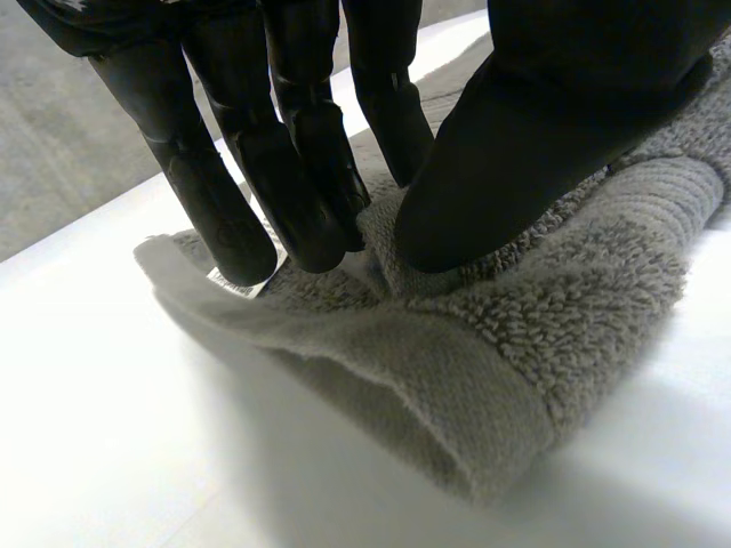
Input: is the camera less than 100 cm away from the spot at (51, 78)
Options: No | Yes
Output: Yes
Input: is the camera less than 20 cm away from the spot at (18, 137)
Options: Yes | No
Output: No
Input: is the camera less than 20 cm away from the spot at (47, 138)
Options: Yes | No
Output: No
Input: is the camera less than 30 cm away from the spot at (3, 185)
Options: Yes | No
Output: No
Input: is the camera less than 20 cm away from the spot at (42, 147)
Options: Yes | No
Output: No
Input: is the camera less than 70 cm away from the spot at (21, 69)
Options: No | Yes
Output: Yes
